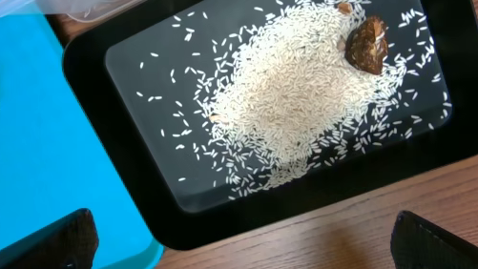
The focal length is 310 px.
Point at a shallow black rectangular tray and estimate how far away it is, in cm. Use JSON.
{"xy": [84, 86], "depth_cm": 23.5}
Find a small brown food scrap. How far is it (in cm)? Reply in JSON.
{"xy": [344, 9], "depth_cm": 23.0}
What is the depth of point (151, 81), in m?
0.26
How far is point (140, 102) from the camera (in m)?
0.27
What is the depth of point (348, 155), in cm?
25.9
